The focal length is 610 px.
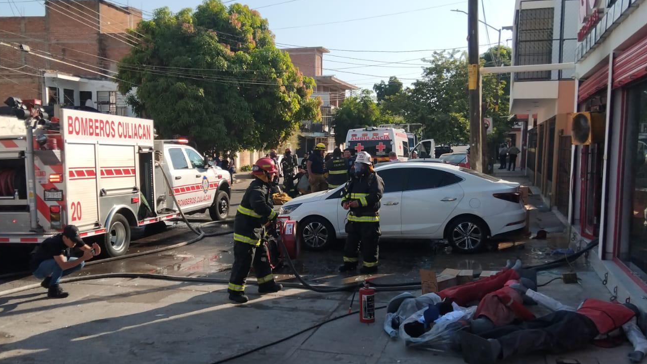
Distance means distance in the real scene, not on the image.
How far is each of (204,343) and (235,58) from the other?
61.3ft

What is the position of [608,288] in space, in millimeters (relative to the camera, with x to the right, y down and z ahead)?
(3284, 1226, 7116)

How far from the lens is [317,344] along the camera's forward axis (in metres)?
5.71

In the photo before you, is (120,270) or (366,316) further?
(120,270)

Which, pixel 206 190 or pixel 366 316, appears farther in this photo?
pixel 206 190

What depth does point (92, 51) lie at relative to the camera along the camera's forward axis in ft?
114

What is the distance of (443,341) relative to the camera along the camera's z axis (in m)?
5.29

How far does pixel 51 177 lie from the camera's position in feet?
28.4

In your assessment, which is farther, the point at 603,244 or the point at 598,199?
the point at 598,199

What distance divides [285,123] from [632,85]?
18.9m

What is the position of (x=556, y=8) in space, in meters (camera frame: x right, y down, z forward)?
(6.33, -4.70, 16.94)

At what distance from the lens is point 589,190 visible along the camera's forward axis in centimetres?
980

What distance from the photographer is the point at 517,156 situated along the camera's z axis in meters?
35.7

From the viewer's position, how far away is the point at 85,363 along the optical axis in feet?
17.1

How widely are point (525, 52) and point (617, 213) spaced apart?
37.9ft

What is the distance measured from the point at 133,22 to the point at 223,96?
19.7m

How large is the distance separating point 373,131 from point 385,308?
14021mm

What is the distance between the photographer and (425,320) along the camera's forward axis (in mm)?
5578

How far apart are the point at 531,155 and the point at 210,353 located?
999 inches

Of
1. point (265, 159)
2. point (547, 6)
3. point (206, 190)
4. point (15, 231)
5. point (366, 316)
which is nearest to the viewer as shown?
point (366, 316)

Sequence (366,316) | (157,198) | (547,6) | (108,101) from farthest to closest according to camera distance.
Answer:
(108,101) → (547,6) → (157,198) → (366,316)

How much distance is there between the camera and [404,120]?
33459 millimetres

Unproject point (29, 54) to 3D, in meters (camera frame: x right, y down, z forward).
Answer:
(-16.57, -7.17, 33.90)
